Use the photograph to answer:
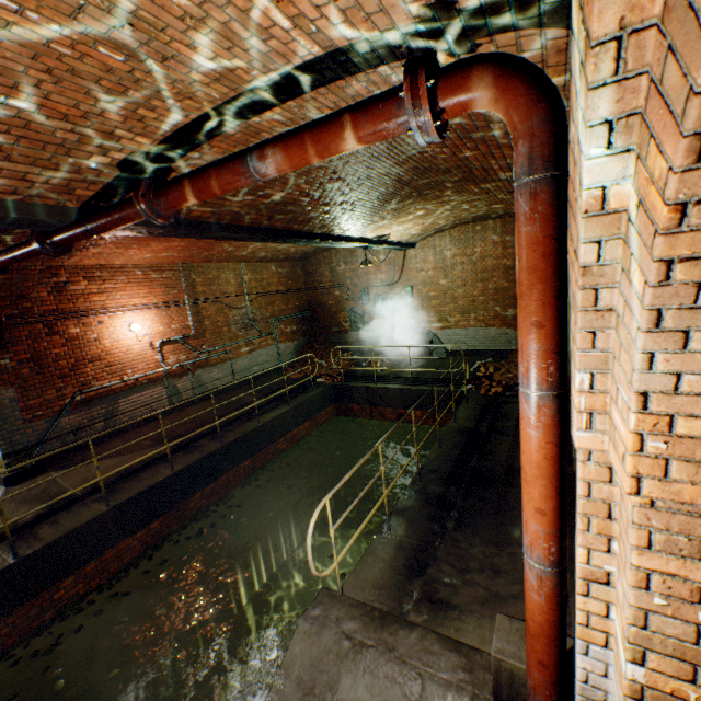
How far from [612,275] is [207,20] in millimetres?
2258

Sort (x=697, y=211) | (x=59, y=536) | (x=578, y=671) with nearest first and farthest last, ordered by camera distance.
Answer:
(x=697, y=211)
(x=578, y=671)
(x=59, y=536)

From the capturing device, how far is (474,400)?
30.1 feet

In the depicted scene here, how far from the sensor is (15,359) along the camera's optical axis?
22.4 ft

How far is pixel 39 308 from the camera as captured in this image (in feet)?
23.5

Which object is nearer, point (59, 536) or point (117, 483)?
point (59, 536)

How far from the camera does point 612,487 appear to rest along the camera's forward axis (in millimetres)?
1627

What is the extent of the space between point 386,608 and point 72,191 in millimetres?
5144

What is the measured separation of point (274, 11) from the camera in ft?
5.74

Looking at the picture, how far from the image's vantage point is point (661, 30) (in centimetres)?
76

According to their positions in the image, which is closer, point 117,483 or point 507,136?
point 507,136

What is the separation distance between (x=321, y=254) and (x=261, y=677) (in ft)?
41.7

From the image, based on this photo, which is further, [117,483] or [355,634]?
[117,483]

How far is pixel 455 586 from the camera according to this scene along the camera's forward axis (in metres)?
3.69

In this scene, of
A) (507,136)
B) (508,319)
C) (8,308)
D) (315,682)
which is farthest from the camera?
(508,319)

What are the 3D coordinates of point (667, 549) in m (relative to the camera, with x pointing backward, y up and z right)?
(-1.33, -0.75, 1.20)

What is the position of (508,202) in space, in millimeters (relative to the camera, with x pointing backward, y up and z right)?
(-7551, 3197, 3410)

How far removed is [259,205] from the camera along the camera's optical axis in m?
4.88

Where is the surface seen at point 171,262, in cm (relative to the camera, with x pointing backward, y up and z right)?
(-950, 239, -485)

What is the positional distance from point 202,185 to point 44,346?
7.08 m

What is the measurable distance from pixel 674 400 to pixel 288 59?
8.63 ft

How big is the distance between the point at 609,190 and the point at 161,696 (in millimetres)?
10520

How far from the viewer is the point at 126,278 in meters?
8.59
